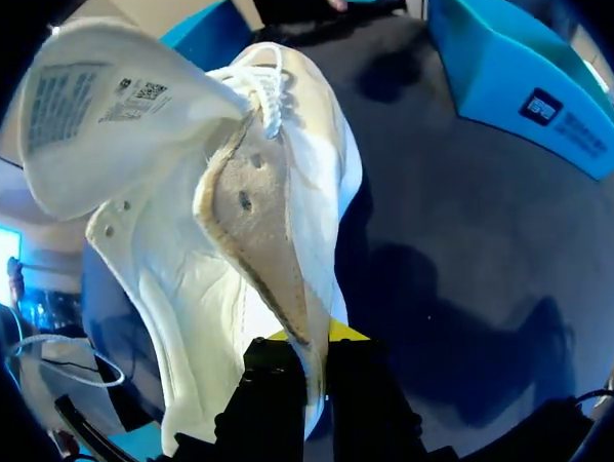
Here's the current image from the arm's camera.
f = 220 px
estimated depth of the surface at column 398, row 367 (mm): 172
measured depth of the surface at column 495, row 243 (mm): 164
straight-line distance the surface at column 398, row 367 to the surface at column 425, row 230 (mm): 142
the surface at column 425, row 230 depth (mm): 191
